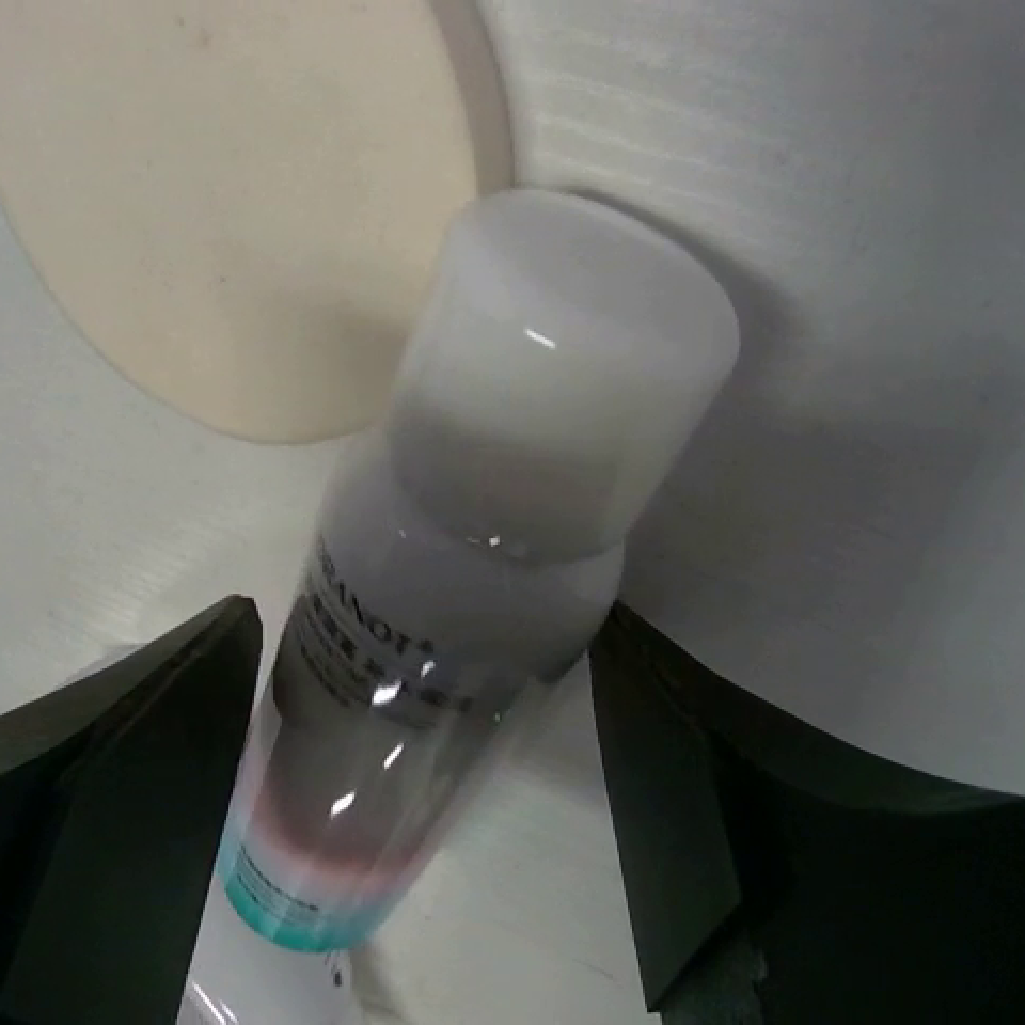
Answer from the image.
Operator: Which would be the incorrect pick if the instruction was 'take the one on the right in this view', the white tube or the round cream puff?
Robot: The round cream puff
Operator: Someone named the side of the white tube that the round cream puff is on and got it right. Which side did they name, right or left?
Robot: Left
